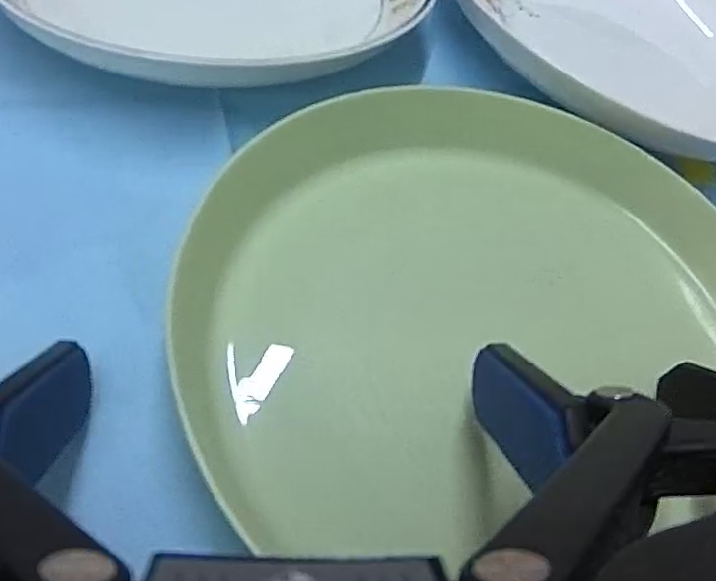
Query: Of the point at (x=76, y=45) and the point at (x=528, y=152), which one is farther from the camera?
Result: the point at (x=528, y=152)
Query: Can you tell if the point at (x=651, y=451) is more than 4.3 cm away from the camera?
Result: yes
Query: Based on this photo, what's the distance between the point at (x=76, y=45) and the point at (x=276, y=508)?
Result: 14.0 cm
Query: Can you tell if the point at (x=301, y=70) is more than 30 cm away from the camera?
Result: no
